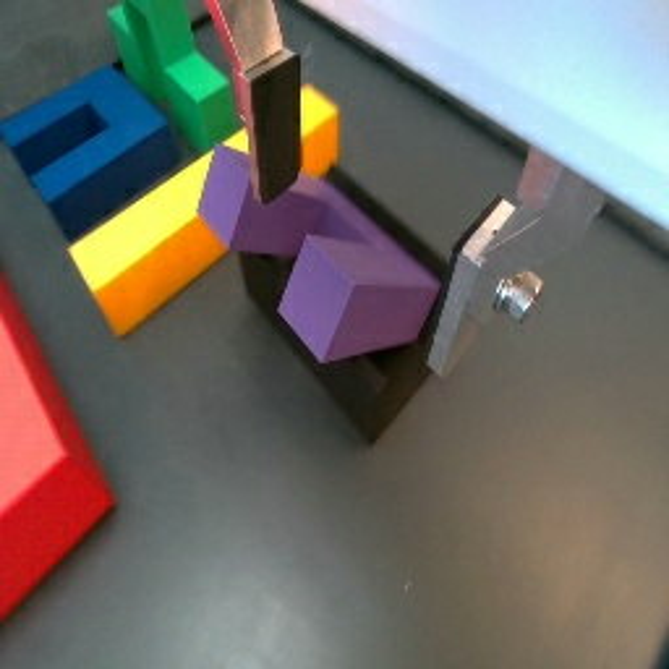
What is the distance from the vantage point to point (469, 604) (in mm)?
198

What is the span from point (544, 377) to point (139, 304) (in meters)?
0.262

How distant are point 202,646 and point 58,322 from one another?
0.192m

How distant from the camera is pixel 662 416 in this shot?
0.239 meters

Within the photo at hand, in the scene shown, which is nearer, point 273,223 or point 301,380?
point 273,223

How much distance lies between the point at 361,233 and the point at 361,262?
0.050m

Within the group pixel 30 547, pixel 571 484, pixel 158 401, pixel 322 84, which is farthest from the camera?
pixel 322 84

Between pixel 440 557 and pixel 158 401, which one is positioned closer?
pixel 440 557

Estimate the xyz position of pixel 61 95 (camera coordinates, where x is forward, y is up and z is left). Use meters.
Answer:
(0.347, 0.155, 0.227)

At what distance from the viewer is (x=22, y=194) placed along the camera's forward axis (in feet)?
1.109

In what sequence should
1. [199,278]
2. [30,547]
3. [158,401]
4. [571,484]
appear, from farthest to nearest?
1. [199,278]
2. [158,401]
3. [571,484]
4. [30,547]

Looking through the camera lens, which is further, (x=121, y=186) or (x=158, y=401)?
(x=121, y=186)

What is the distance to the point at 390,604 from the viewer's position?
0.652 ft

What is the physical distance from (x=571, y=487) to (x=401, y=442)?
0.306ft

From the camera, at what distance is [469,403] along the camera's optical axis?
24.6cm

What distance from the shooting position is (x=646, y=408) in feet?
0.791

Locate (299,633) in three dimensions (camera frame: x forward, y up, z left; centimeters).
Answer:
(19.4, -10.6, 1.3)

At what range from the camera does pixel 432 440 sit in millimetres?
236

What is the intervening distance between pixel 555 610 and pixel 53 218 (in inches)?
15.39

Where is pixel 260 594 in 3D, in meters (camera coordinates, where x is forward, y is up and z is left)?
(0.202, -0.096, 0.033)

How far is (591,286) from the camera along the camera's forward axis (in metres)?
0.283

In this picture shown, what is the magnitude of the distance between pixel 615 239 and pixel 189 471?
32.1 centimetres

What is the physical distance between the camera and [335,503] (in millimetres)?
221
